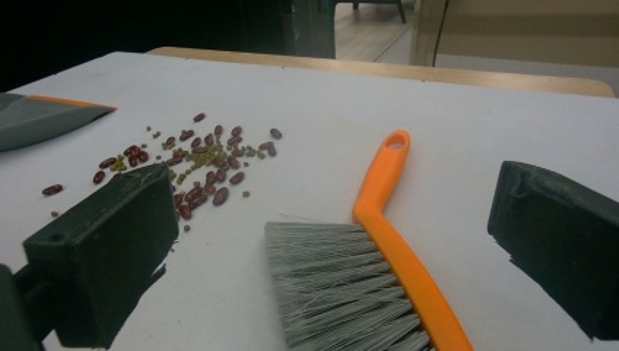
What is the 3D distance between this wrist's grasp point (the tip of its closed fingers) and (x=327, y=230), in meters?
0.09

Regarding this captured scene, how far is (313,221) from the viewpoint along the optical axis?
22.1 cm

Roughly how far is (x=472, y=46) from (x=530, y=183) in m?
1.54

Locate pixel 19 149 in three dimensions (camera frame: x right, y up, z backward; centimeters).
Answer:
(-31.6, 2.9, -34.5)

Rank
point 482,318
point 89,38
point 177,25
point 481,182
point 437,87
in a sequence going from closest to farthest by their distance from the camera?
1. point 482,318
2. point 481,182
3. point 437,87
4. point 89,38
5. point 177,25

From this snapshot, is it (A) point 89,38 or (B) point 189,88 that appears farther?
(A) point 89,38

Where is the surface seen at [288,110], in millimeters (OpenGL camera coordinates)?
(-23, 75, -360)

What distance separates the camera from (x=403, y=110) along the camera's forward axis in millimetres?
336

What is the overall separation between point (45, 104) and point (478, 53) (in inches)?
58.93

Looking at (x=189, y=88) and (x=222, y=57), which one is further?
(x=222, y=57)

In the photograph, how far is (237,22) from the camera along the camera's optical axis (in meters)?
1.43

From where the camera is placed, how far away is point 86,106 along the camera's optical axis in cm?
37.5

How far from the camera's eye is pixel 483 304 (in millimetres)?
164

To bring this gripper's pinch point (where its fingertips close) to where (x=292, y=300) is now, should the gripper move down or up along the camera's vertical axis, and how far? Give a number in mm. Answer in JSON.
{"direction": "down", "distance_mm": 56}

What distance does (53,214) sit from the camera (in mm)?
252

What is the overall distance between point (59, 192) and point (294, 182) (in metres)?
0.21

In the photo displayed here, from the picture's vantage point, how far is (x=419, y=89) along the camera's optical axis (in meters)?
0.37

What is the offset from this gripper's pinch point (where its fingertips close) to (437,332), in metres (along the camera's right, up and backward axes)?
(0.046, -0.058, -0.022)

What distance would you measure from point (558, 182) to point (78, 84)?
62.1 centimetres

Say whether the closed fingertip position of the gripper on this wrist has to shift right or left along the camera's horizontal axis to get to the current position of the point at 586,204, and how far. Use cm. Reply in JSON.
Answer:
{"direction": "right", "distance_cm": 4.6}

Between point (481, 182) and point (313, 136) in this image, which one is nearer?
point (481, 182)

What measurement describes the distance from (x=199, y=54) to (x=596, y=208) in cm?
68.2

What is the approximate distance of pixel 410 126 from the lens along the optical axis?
0.31 meters

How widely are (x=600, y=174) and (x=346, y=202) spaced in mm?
188

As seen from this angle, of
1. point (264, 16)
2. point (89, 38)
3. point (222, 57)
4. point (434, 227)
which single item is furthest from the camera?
point (264, 16)

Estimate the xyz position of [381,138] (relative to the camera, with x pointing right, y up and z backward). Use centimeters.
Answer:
(6.9, 3.6, -29.7)

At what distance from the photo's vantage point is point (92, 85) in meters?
0.49
